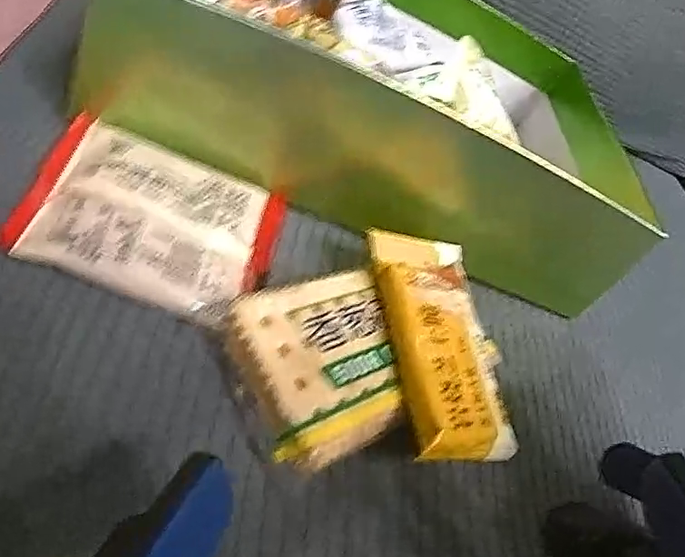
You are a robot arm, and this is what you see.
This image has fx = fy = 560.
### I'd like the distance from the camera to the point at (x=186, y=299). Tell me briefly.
The point at (x=186, y=299) sits 18.1 cm from the camera.

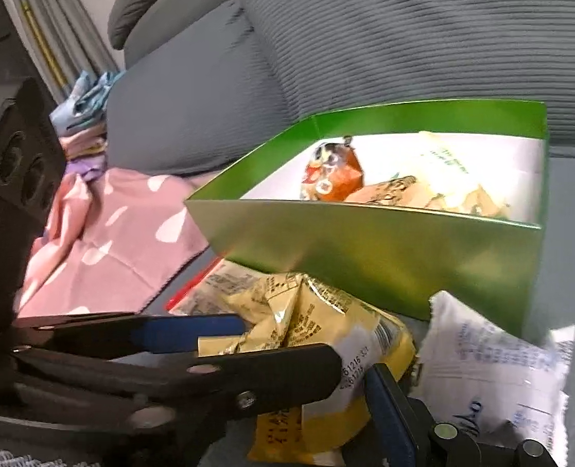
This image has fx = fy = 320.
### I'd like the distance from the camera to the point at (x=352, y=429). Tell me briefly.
The point at (x=352, y=429) sits 10.6 cm from the camera.

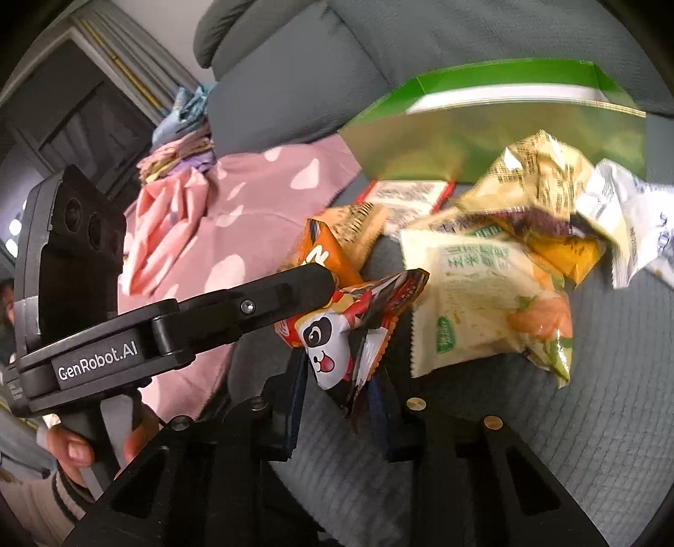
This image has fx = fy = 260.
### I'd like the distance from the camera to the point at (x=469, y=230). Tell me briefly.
The point at (x=469, y=230) sits 13.3 cm from the camera.

